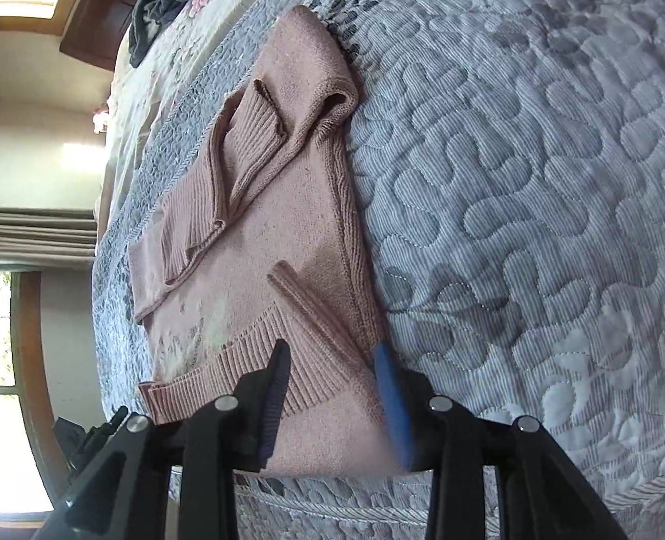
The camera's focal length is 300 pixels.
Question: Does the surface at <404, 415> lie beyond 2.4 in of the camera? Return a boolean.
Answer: True

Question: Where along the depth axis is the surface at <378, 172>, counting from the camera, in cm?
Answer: Roughly 16.9 cm.

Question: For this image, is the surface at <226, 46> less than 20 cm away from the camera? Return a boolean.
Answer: False

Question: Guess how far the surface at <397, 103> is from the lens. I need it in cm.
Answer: Roughly 16.0 cm.

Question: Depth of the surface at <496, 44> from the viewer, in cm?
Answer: Roughly 11.5 cm.

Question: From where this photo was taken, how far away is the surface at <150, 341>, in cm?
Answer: Roughly 42.8 cm.

